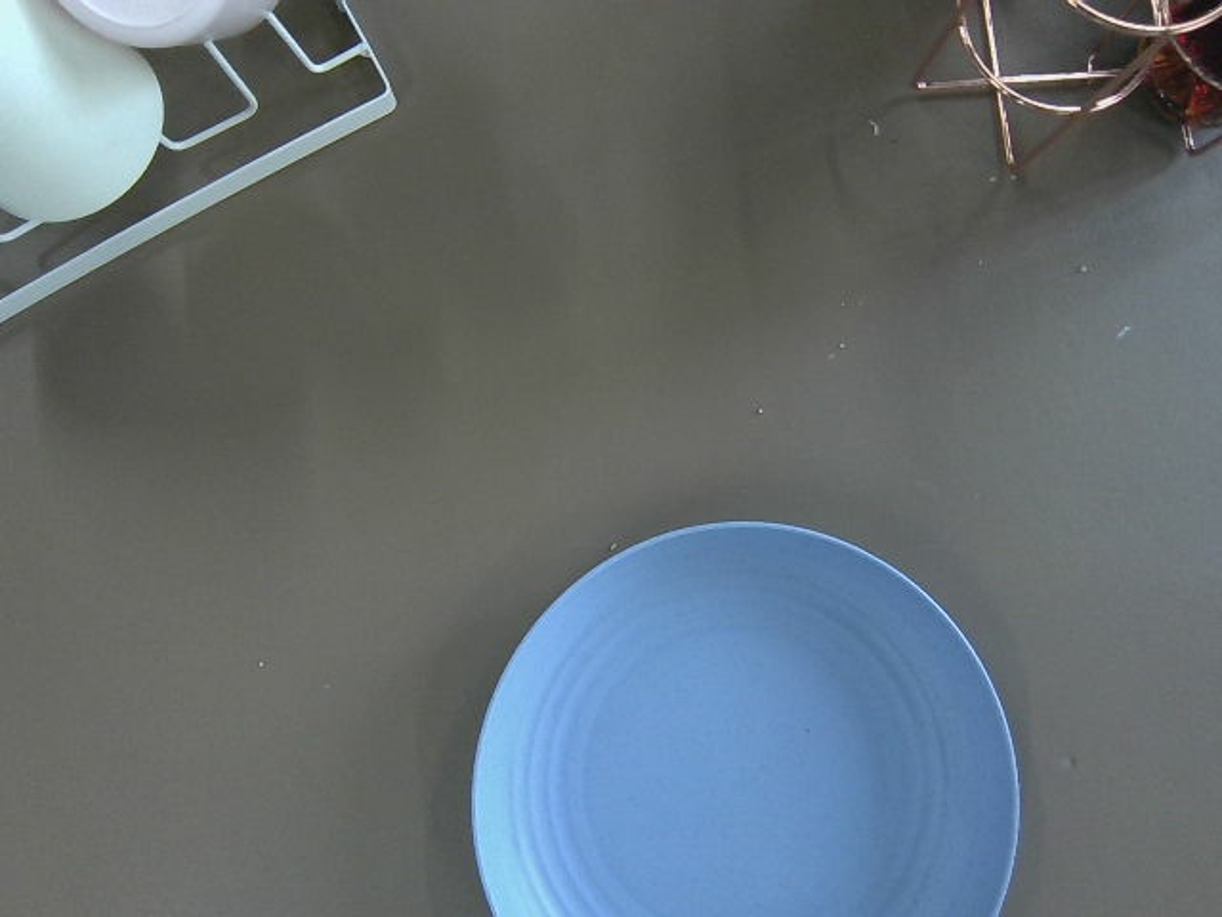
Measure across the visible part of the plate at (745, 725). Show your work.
Actual span ≈ 21.9 cm
Edge pixels: (485, 720), (1005, 720)
Span in the image = 1005 - 485 = 520 px
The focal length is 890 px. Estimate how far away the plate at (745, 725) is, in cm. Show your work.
Depth = focal length * actual span / span in the image = 890 * 21.9 / 520 = 37.5 cm
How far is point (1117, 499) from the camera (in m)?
0.409
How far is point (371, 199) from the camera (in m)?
0.412
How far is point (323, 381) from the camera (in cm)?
40.4
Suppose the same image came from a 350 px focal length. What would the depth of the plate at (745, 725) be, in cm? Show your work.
Depth = focal length * actual span / span in the image = 350 * 21.9 / 520 = 14.7 cm
